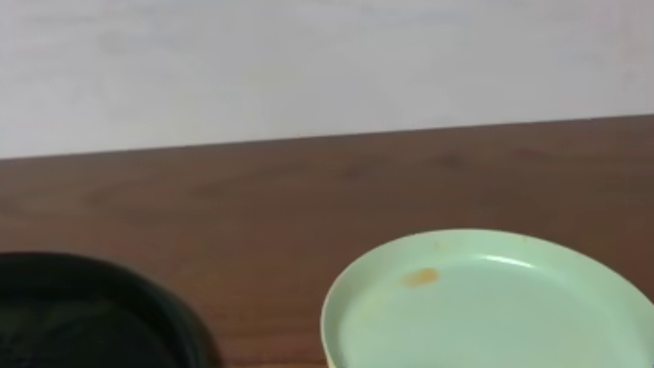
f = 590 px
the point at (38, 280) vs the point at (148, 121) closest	The point at (38, 280)
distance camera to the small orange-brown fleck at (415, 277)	0.375 metres
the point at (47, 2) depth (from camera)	0.564 metres
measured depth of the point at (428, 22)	0.574 metres
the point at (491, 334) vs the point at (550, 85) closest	The point at (491, 334)
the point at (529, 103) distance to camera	0.614 metres
